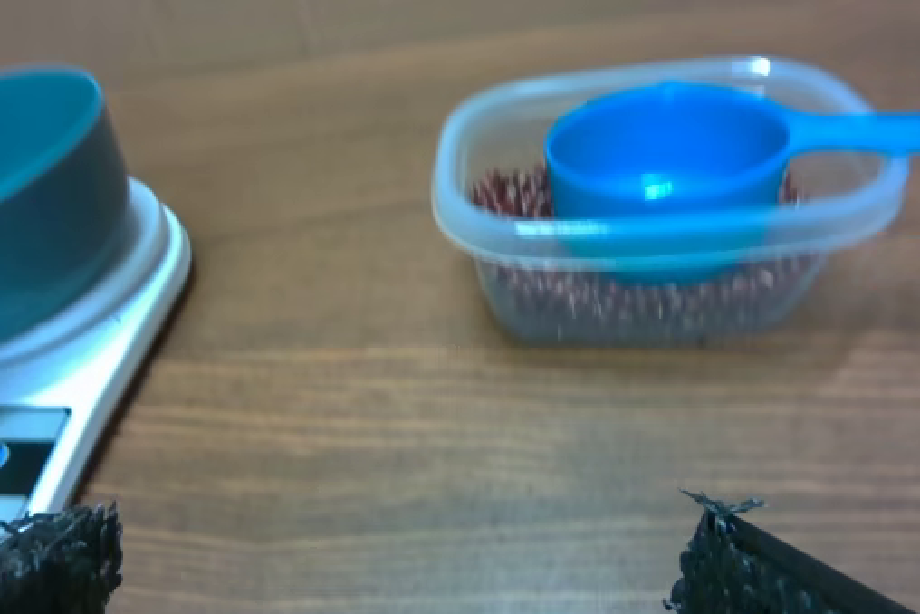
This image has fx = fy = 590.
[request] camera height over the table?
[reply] approx. 19 cm
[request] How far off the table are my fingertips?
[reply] approx. 10 cm
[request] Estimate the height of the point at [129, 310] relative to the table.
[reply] approx. 2 cm
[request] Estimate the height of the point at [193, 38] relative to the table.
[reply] approx. 3 cm
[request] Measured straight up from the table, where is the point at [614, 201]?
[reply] approx. 7 cm
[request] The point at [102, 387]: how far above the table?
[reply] approx. 2 cm
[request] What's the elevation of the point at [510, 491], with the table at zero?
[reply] approx. 0 cm
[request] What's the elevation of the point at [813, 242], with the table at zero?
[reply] approx. 6 cm
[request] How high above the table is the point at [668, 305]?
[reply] approx. 3 cm
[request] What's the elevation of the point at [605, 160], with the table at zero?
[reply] approx. 5 cm
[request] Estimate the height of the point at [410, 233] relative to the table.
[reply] approx. 0 cm
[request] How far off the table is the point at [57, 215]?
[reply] approx. 8 cm
